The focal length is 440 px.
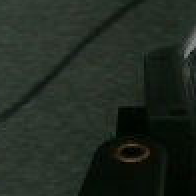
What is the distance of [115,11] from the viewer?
2.966ft

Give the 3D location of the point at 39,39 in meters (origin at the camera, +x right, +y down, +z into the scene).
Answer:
(-0.119, -0.123, 0.910)

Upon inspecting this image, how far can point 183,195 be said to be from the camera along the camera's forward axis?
83mm

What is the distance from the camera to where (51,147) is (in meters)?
0.814

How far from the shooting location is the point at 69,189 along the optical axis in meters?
0.777

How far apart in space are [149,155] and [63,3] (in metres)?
0.894

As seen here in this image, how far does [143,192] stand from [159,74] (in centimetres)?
3.7

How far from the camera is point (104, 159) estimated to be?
0.237 feet

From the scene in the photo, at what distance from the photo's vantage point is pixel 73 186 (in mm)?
778

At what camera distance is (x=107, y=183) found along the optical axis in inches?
2.62

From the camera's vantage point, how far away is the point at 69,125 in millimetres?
823

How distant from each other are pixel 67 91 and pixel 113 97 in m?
0.092

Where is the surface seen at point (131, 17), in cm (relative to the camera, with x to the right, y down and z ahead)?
(7.0, -16.8, 89.2)

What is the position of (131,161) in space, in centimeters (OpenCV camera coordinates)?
(0.6, 1.0, 7.2)

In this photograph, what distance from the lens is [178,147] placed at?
0.264 ft

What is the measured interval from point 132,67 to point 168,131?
0.771 metres
